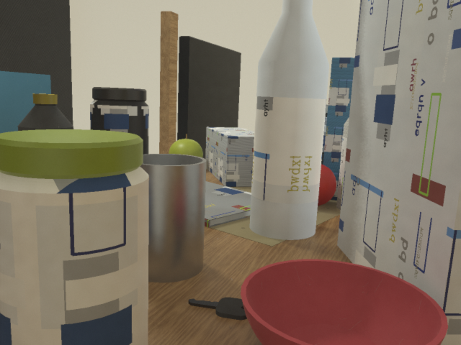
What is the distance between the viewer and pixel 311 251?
41.0 cm

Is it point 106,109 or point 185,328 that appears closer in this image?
point 185,328

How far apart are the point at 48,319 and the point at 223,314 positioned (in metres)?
0.133

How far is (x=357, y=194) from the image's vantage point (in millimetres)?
377

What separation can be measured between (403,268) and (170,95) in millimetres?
3126

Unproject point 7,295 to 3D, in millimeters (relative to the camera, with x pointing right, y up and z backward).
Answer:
(-97, -54, -178)

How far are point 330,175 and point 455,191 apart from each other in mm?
335

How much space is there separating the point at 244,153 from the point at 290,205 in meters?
0.257

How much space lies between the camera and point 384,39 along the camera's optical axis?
330mm

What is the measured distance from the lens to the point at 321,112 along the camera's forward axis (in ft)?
1.409

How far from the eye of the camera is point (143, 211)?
0.652 feet

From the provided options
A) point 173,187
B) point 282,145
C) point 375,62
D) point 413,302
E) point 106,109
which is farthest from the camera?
point 106,109

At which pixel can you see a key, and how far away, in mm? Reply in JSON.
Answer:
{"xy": [223, 307], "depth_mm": 289}

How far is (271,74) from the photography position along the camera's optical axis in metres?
0.419

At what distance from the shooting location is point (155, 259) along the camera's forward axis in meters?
0.326

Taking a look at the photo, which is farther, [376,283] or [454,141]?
[376,283]

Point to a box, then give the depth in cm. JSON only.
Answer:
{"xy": [230, 155], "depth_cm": 67.4}

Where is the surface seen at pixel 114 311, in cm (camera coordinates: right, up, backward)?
(-5.3, -6.4, -18.8)

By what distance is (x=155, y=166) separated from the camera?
1.026 ft
